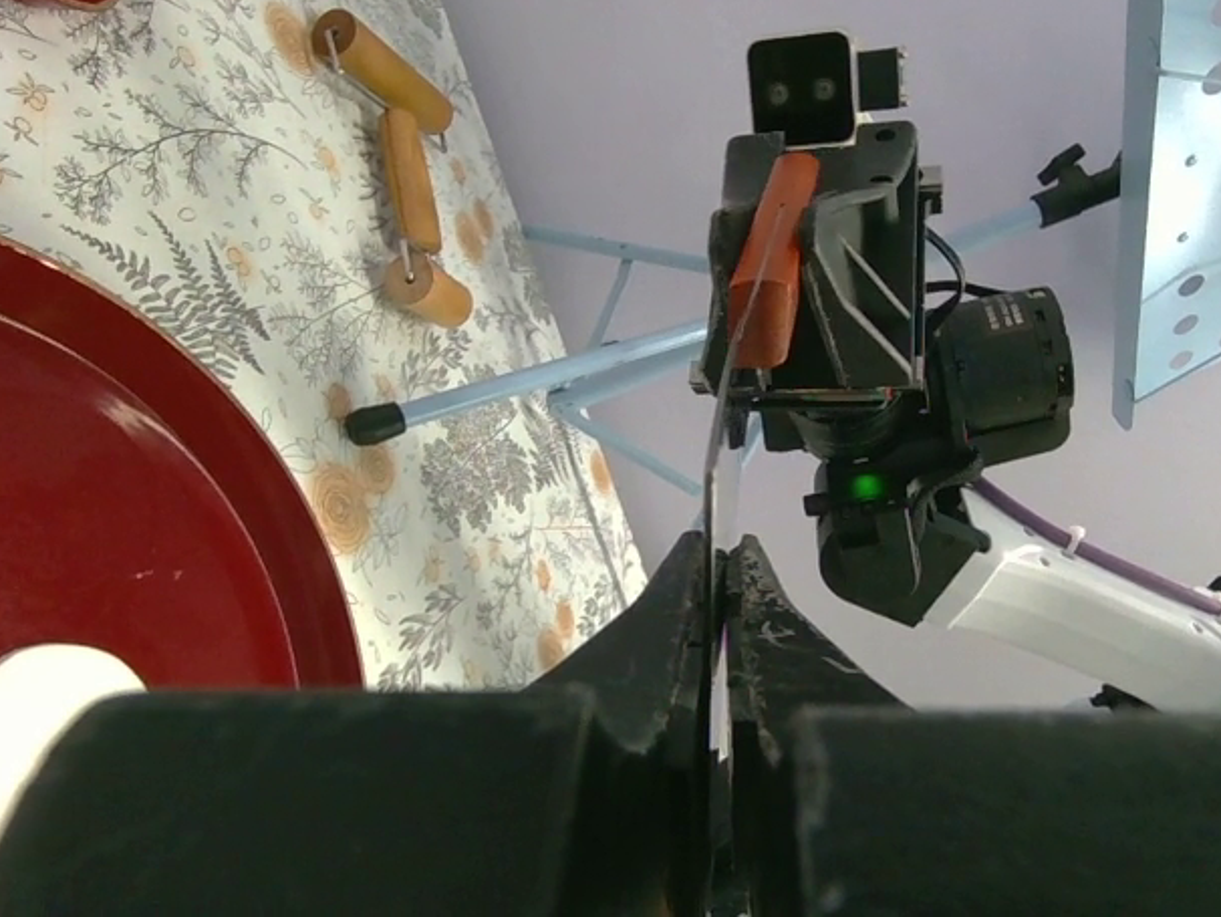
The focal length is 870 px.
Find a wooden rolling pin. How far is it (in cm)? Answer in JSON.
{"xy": [369, 61], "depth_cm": 50.2}
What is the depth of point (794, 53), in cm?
33.2
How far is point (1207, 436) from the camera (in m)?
0.76
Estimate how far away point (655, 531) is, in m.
0.84
